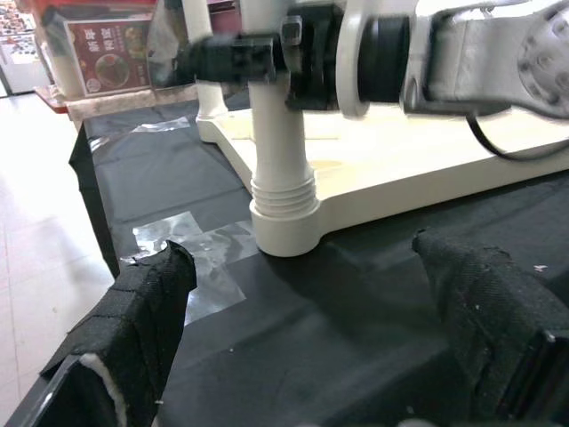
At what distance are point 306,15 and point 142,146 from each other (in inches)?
17.27

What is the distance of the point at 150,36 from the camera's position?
1.047 metres

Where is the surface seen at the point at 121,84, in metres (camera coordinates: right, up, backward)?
(-0.487, 0.375, -1.051)

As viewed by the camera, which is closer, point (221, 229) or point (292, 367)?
point (292, 367)

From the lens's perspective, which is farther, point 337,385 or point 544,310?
point 337,385

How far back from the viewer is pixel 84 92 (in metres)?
1.008

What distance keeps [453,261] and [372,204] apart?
213mm

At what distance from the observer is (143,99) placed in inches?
42.19

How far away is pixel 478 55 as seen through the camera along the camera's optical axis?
15.5 cm

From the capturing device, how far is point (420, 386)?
180 millimetres

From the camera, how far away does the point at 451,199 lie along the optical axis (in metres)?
0.339

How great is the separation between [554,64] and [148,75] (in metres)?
1.131

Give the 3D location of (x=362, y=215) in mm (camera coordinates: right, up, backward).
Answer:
(62, -3, -301)

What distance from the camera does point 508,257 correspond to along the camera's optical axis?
79 millimetres

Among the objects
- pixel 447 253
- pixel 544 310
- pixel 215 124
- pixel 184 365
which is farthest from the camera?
pixel 215 124

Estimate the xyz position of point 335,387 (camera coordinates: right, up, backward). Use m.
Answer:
(0.024, -0.089, -0.182)

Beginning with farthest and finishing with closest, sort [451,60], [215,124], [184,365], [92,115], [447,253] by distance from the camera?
[92,115] > [215,124] > [184,365] > [451,60] > [447,253]

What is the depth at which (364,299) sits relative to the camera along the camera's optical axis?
234 mm

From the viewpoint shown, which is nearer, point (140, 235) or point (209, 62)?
point (209, 62)

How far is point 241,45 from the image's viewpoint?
0.647 ft

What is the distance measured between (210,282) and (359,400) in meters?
0.131

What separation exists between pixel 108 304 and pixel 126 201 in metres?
0.351

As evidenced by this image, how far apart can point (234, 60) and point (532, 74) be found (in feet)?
0.476
